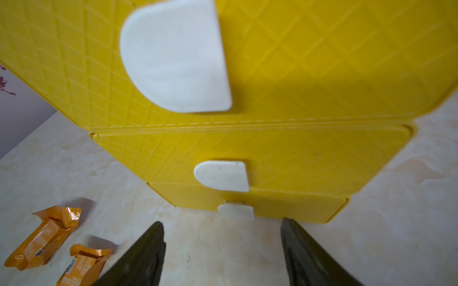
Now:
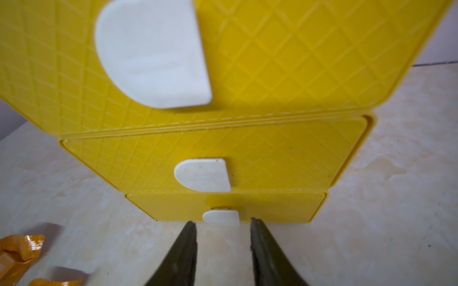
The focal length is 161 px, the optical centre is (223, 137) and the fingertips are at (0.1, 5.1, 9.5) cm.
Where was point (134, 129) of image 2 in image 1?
[156, 127]
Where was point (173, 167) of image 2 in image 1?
[193, 165]
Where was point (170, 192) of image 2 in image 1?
[188, 185]
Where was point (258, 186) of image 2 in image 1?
[276, 187]
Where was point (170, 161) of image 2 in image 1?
[189, 159]
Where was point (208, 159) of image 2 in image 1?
[228, 161]
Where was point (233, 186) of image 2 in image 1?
[251, 186]
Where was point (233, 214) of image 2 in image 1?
[248, 208]
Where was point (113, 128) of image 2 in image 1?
[137, 125]
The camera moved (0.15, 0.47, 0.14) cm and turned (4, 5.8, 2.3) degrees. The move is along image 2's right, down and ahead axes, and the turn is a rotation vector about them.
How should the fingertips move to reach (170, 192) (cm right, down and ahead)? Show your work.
Same point in image 1: (188, 185)
Lens distortion: small
Without the rotation = (188, 185) rotated by (-4, -5.8, -2.3) degrees = (172, 201)
Shift in y = 201 - 192 = 9 px, too small to triangulate
Depth: about 14.4 cm
Right of the camera: about -4.8 cm
Down from the camera: about 4.6 cm
From the fingertips = (right, down, depth) - fingertips = (-4.8, 4.6, 14.4) - (0.1, 5.1, 9.5) = (-4.9, -0.5, 4.9) cm
Between the fingers? no
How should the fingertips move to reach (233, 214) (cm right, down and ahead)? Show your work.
Same point in image 1: (248, 208)
Lens distortion: small
Without the rotation = (248, 208) rotated by (-4, -5.8, -2.3) degrees = (235, 220)
Shift in y = 220 - 214 = 6 px, too small to triangulate
Depth: about 15.4 cm
Right of the camera: about 1.0 cm
Down from the camera: about 6.9 cm
From the fingertips = (right, down, depth) - fingertips = (1.0, 6.9, 15.4) - (0.1, 5.1, 9.5) = (0.9, 1.8, 5.9) cm
Between the fingers? no
